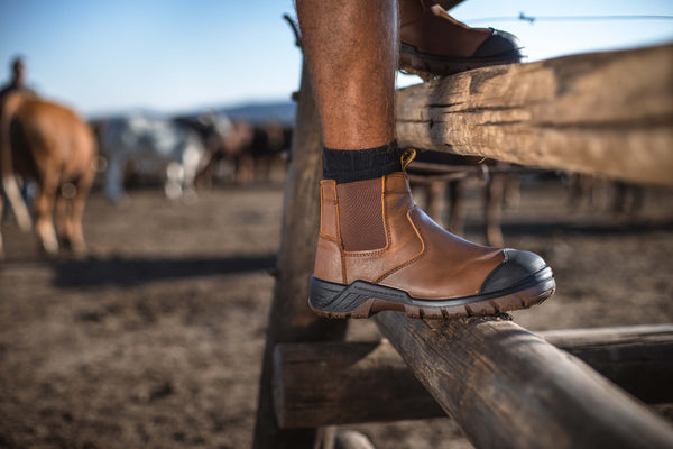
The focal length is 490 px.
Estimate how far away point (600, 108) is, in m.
0.367
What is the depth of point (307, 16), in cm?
59.7
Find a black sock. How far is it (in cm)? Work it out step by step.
Location: (361, 163)
Endpoints: (323, 168), (400, 158)
Span in the image = √((400 - 323)² + (168 - 158)²) = 78 px
Physical span ≈ 10.0 cm
Distance = focal length · physical span / span in the image = 490 · 10.0 / 78 = 62.8 cm
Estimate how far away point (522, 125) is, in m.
0.440
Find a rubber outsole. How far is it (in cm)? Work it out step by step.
Location: (423, 308)
Endpoints: (309, 303), (553, 292)
Span in the image = √((553 - 309)² + (303 - 292)²) = 244 px
Physical span ≈ 30.9 cm
Distance = focal length · physical span / span in the image = 490 · 30.9 / 244 = 62.1 cm
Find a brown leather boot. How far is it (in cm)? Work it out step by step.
Location: (409, 260)
Endpoints: (320, 238), (551, 294)
Span in the image = √((551 - 320)² + (294 - 238)²) = 238 px
Physical span ≈ 30.4 cm
Distance = focal length · physical span / span in the image = 490 · 30.4 / 238 = 62.6 cm
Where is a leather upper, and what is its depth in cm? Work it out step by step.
Location: (404, 249)
Endpoints: (321, 227), (489, 272)
Span in the image = √((489 - 321)² + (272 - 227)²) = 174 px
Physical span ≈ 22.2 cm
Distance = focal length · physical span / span in the image = 490 · 22.2 / 174 = 62.5 cm
